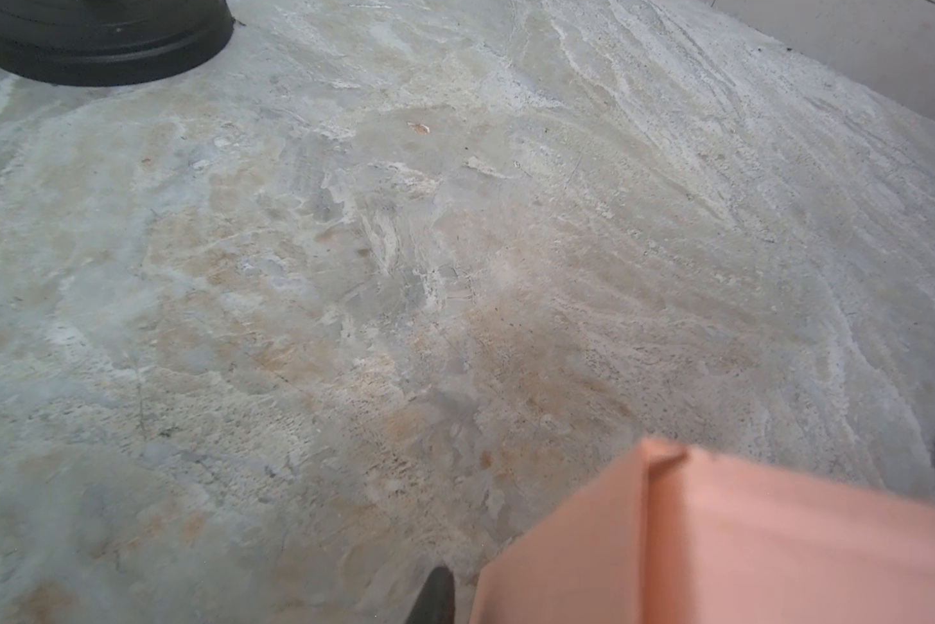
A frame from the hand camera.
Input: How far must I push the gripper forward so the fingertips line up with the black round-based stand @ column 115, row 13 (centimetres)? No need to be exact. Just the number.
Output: 20
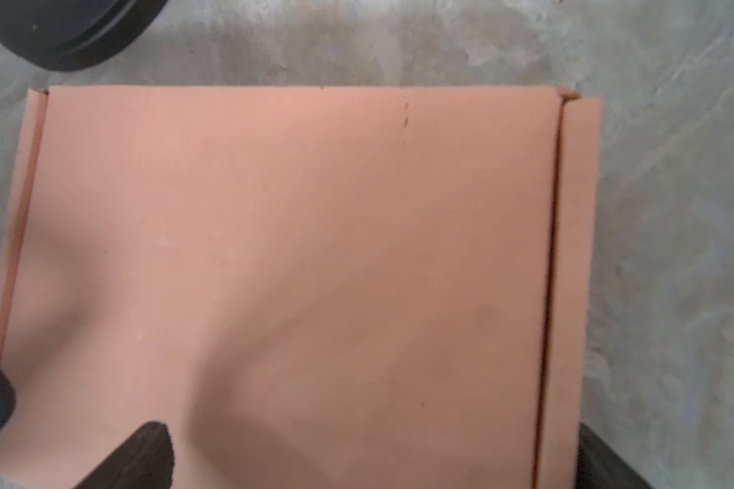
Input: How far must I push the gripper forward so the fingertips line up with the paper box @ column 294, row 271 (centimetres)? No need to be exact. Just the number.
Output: 2
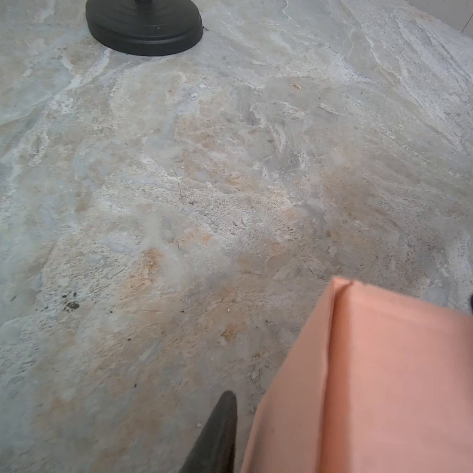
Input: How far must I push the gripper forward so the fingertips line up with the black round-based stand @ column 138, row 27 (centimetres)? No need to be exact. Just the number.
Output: 26
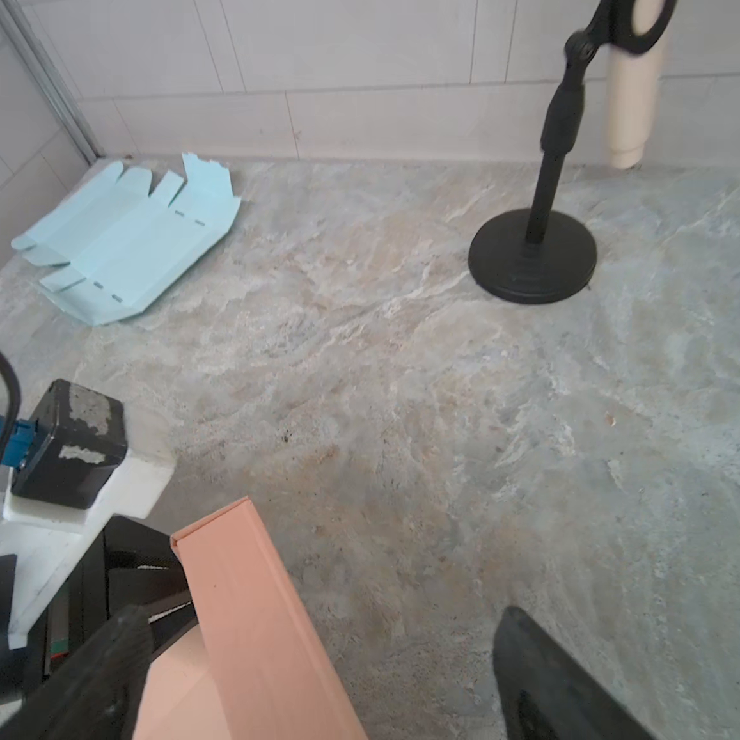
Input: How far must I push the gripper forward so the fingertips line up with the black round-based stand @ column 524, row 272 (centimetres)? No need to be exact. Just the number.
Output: 34
